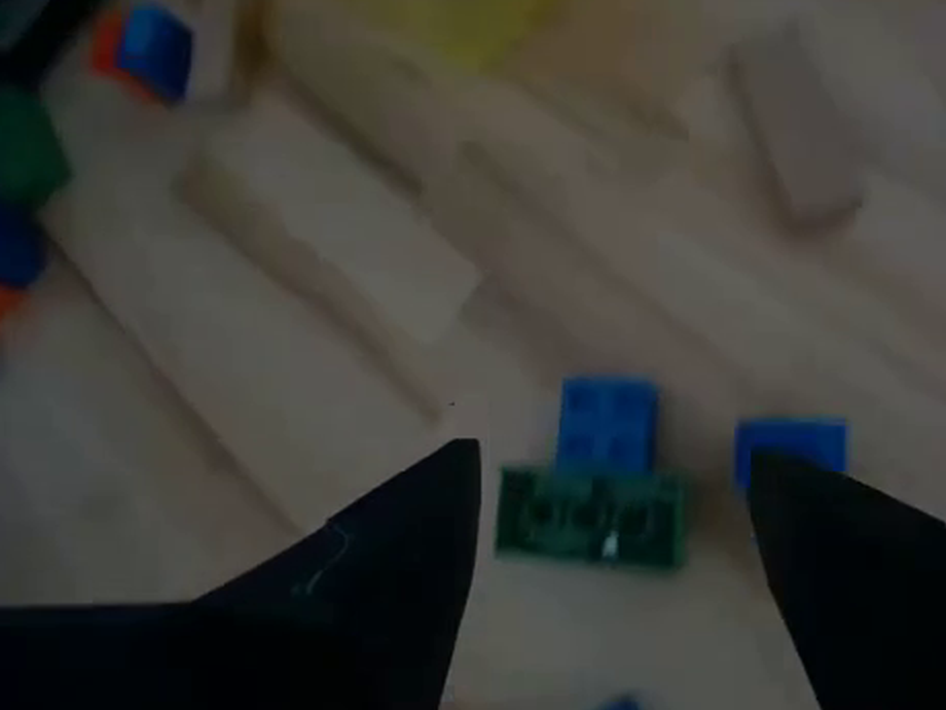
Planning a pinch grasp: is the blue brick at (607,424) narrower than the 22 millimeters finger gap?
No
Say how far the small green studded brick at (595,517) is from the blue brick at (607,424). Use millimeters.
32 millimeters
